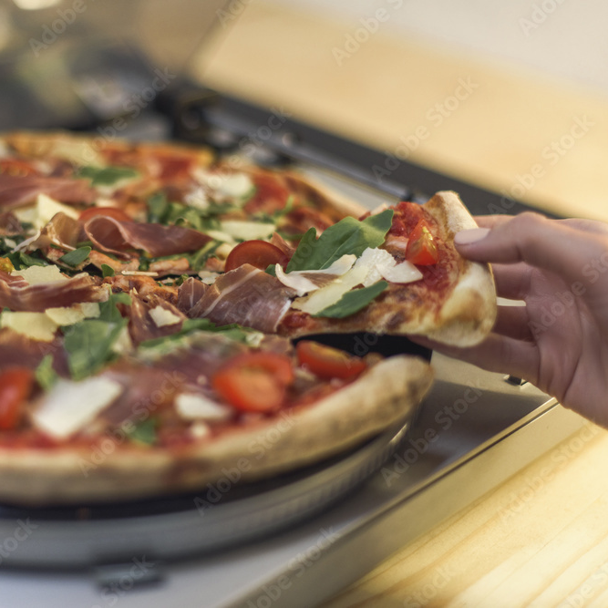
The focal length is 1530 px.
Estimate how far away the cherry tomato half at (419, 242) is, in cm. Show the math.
Endpoints: (422, 219), (422, 266)
Actual size: about 2.3 cm
Size in pixels = 266 - 219 = 47 px
Depth = focal length * actual size / size in pixels = 1530 * 2.3 / 47 = 74.9 cm
